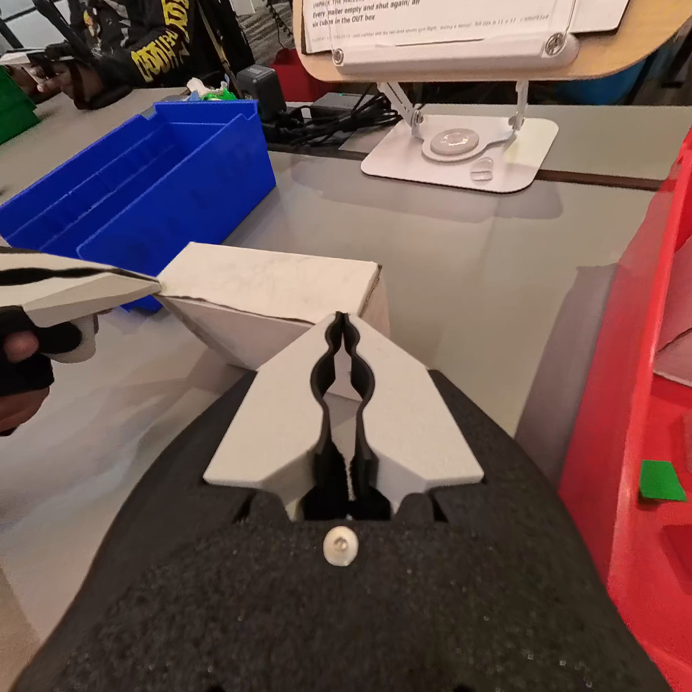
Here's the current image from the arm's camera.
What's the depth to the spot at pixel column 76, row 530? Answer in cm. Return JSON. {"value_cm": 23.0}
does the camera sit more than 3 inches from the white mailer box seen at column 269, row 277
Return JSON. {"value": true}
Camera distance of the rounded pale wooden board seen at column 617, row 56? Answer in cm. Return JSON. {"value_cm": 21.2}
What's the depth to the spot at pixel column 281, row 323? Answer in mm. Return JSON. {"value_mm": 166}
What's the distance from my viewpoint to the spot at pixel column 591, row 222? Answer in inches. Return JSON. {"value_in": 11.4}
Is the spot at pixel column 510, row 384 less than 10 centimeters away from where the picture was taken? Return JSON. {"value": false}
